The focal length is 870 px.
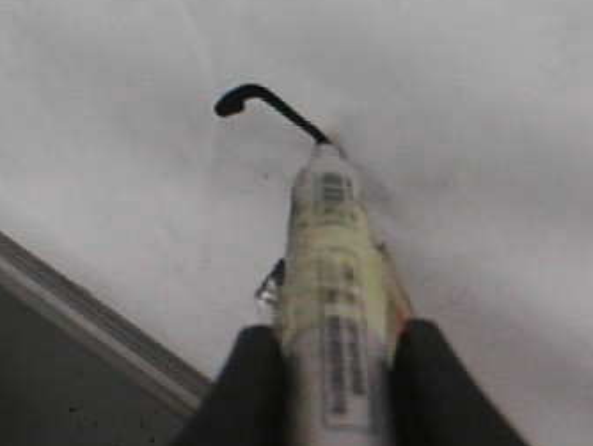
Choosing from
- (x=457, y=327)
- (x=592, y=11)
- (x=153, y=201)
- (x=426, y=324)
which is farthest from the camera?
(x=153, y=201)

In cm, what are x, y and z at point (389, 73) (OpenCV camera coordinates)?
(2.0, -3.2, 18.1)

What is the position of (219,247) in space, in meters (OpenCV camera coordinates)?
(-0.021, 0.007, 0.242)

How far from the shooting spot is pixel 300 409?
101 millimetres

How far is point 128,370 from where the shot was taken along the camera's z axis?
11.38 inches

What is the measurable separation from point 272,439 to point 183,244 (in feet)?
0.528

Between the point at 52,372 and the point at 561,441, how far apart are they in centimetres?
108.5

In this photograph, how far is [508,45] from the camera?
0.163 metres

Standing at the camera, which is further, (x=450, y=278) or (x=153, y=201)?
(x=153, y=201)

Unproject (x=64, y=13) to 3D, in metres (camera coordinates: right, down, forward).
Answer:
(-0.060, -0.055, 0.227)

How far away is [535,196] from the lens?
177 millimetres

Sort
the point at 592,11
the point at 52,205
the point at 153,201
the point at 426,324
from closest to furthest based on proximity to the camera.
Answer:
the point at 426,324 < the point at 592,11 < the point at 153,201 < the point at 52,205

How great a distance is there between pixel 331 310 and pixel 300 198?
0.045m

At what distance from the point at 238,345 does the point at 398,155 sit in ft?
0.305

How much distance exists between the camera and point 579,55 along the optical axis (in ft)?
0.512

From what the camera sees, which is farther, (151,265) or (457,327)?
(151,265)

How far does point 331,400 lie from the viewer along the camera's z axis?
3.98 inches

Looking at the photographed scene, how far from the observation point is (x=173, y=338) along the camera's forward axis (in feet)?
0.909

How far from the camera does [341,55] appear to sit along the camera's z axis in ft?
0.610

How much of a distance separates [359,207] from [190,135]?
0.080 metres

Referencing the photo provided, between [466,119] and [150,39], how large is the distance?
8.5 centimetres

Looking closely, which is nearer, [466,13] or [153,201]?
[466,13]

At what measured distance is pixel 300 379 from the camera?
0.106 metres
